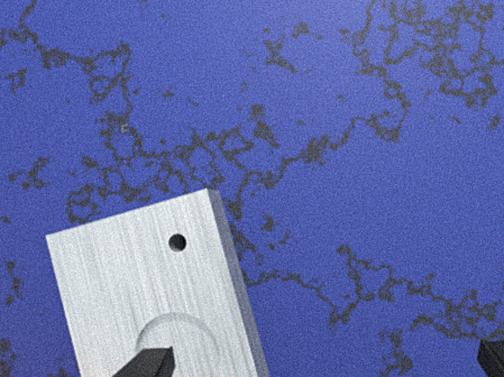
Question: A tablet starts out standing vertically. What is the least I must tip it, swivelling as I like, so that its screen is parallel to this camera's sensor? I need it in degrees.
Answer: 80

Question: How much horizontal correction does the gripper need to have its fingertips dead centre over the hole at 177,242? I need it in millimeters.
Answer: 61

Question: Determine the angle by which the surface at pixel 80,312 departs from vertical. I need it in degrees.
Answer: 90

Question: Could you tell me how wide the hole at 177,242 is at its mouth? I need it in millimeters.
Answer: 7

